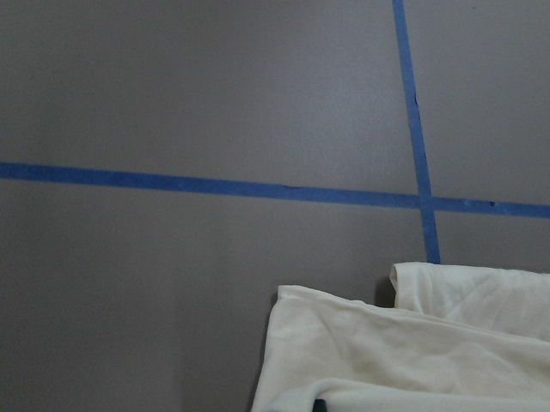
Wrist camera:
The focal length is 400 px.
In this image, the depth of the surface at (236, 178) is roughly 0.257 metres.
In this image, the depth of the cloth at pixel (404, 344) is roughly 0.232 metres.
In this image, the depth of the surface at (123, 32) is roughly 0.277 metres.
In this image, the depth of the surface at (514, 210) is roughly 0.289 metres.
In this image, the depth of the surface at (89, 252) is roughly 0.227 metres.
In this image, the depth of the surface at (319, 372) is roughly 0.222 metres.
